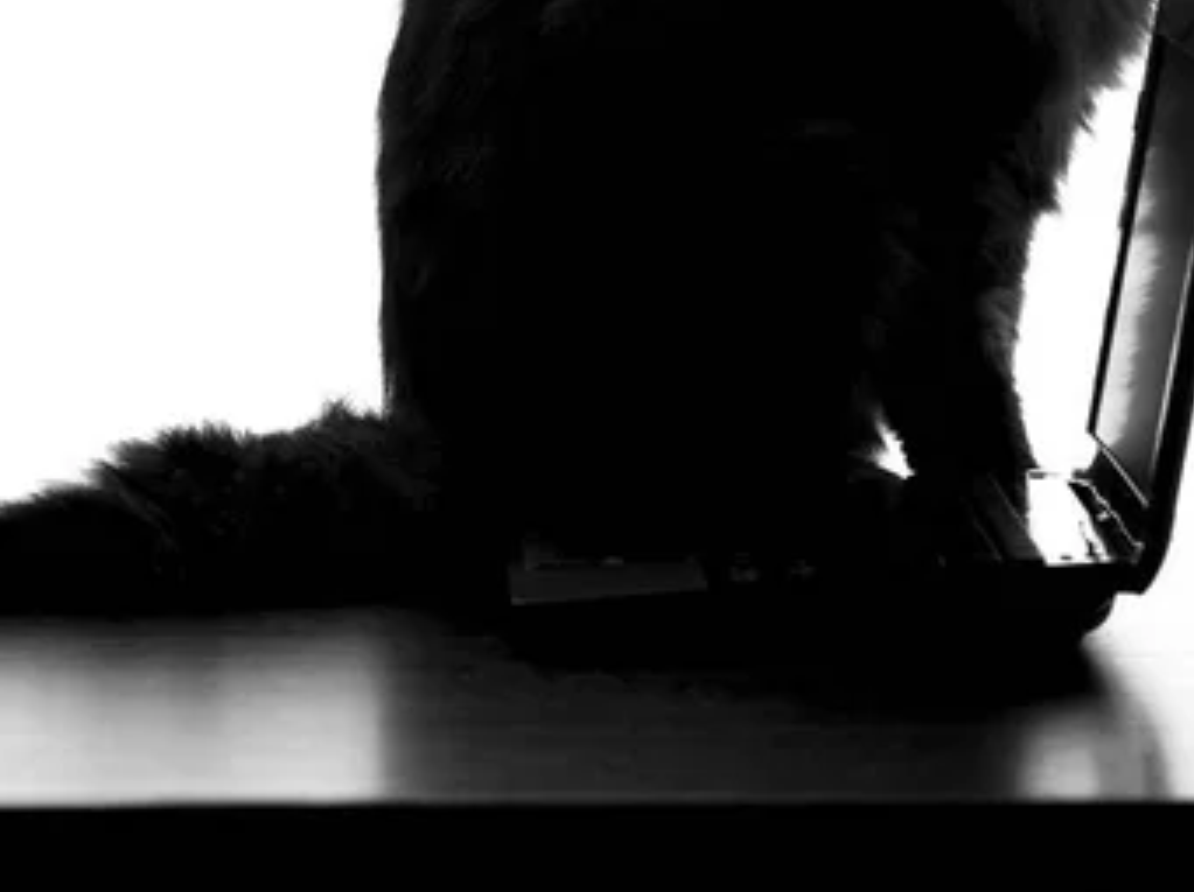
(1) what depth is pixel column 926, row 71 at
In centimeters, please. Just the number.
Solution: 146.8
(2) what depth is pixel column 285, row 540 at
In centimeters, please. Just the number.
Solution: 148.5
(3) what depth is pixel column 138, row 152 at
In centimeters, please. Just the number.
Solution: 183.6
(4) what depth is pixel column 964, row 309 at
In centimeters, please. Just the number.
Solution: 151.4
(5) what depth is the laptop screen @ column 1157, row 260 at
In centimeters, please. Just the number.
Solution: 148.6
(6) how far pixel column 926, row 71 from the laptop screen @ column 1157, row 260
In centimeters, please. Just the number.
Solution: 10.5
